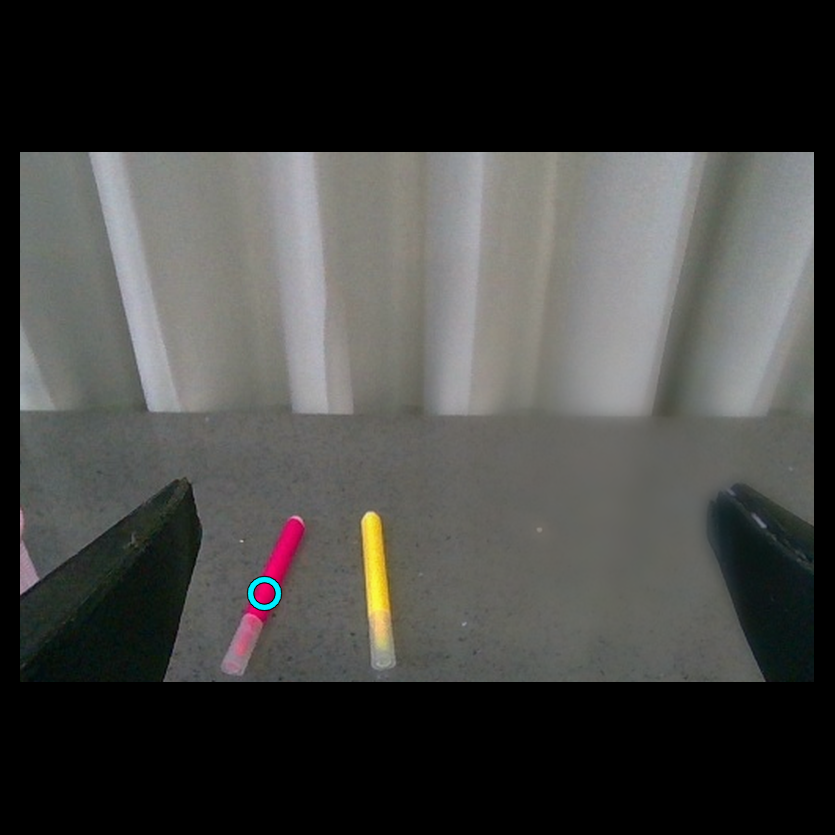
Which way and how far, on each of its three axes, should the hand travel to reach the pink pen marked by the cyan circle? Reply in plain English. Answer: About 0.098 m left, 0.287 m down and 0.218 m forward.
